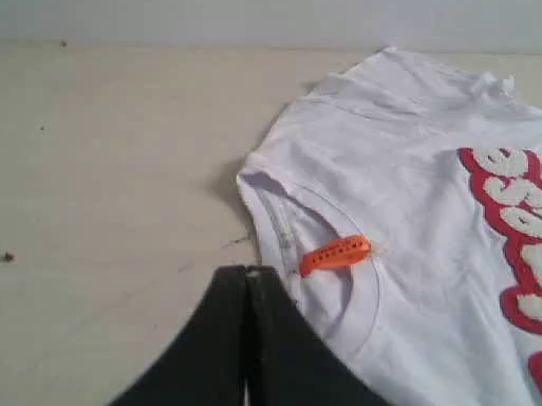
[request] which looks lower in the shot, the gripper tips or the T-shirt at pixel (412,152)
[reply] The gripper tips
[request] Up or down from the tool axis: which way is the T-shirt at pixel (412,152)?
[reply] Down
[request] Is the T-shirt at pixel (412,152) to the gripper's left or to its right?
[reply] Right
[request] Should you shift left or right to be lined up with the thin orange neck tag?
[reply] Right
